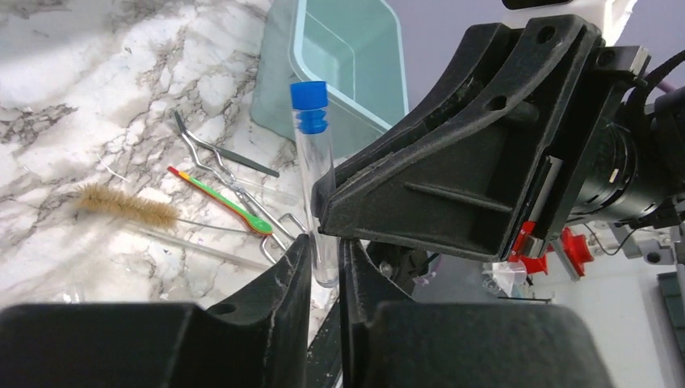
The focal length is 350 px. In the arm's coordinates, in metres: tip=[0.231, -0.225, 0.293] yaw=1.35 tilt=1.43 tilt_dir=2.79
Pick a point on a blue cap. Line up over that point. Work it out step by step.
Blue cap: pixel (308, 93)
Going straight down, the gripper lands at: (328, 242)
Error right in the picture ≈ -0.039 m
Error up in the picture ≈ 0.033 m
Picture right, in the arm's axes = (cos(yaw), sin(yaw)) = (cos(1.35), sin(1.35)) = (0.219, 0.976)
Picture up, in the arm's axes = (-sin(yaw), cos(yaw)) = (-0.976, 0.219)
Move = error right × picture right + error up × picture up = -0.039 × (0.219, 0.976) + 0.033 × (-0.976, 0.219) = (-0.041, -0.031) m
Goal = tip + move = (0.231, -0.225) + (-0.041, -0.031) = (0.190, -0.256) m
Distance to move = √((-0.041)² + (-0.031)²) = 0.051 m
Lined up before the move (within 0.02 m)? 0.051 ≥ 0.02, so no
